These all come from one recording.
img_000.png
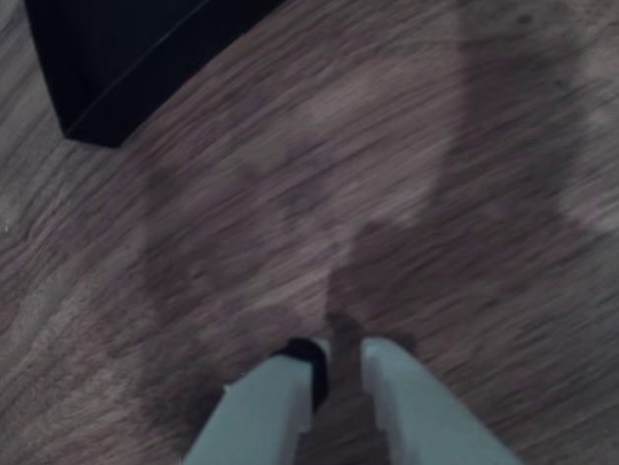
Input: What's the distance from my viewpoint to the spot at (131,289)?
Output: 16.9 centimeters
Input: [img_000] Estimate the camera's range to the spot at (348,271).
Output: 14.5 centimeters
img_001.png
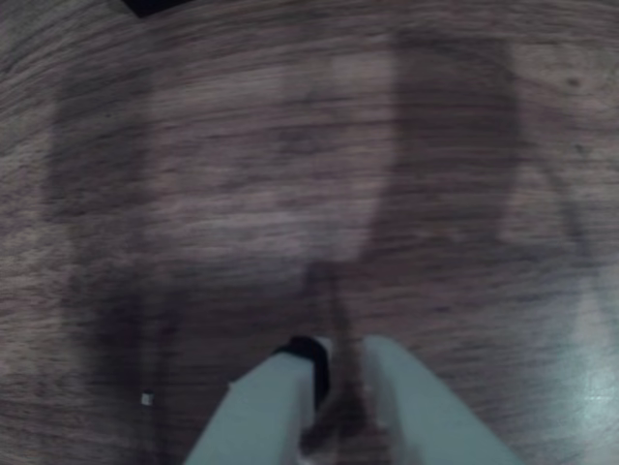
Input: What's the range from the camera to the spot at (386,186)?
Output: 13.9 centimeters
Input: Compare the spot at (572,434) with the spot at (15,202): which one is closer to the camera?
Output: the spot at (572,434)
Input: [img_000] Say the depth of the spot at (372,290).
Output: 14.3 centimeters
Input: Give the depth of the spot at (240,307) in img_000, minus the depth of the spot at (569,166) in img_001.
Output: 2.7 centimeters
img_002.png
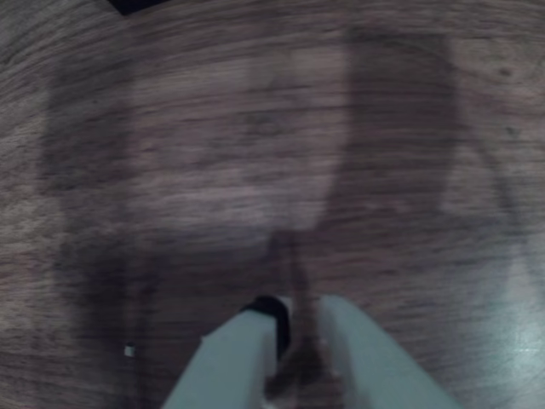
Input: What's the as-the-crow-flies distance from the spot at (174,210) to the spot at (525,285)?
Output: 14.0 centimeters
